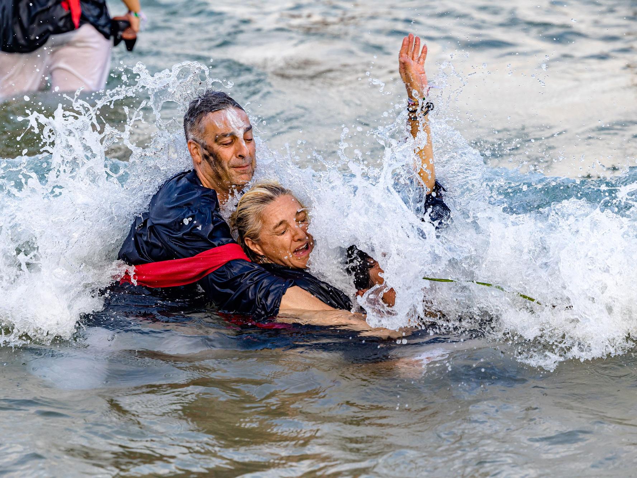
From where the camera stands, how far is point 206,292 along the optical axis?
30.3ft

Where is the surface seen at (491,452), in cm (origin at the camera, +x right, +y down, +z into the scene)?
(74, 91, 646)

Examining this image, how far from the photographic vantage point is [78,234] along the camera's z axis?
10191mm

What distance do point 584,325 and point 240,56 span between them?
1404cm

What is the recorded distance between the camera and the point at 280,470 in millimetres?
6280

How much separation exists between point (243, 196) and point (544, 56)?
1197 centimetres

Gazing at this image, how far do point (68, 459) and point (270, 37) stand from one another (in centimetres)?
1802

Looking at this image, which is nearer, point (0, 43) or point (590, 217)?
point (590, 217)

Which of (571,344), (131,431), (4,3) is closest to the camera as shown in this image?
(131,431)

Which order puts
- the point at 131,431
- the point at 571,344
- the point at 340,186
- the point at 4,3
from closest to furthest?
the point at 131,431
the point at 571,344
the point at 340,186
the point at 4,3

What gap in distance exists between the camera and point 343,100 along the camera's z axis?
19019mm

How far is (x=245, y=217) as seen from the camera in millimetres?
9497

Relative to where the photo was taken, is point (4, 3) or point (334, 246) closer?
point (334, 246)

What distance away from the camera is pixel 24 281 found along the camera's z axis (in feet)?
31.1

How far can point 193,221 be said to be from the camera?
9.22 meters

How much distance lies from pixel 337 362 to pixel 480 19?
16.2 m

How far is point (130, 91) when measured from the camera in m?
15.4

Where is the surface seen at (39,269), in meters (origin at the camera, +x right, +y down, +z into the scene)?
(-1.92, 0.21, 10.40)

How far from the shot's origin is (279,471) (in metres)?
6.27

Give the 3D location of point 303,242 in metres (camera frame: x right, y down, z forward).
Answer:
(-0.09, 0.02, 9.58)

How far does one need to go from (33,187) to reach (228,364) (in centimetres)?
273

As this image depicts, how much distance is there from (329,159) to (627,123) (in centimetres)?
345

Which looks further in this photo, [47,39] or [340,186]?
[47,39]
